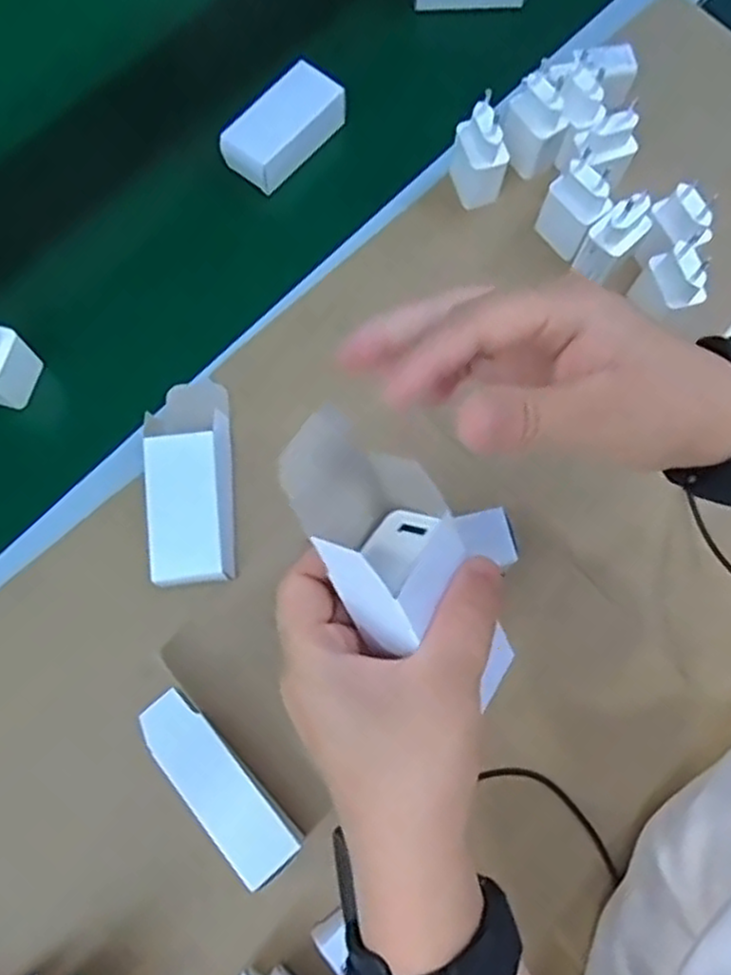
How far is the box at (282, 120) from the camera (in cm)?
54.9
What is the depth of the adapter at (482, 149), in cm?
51.1
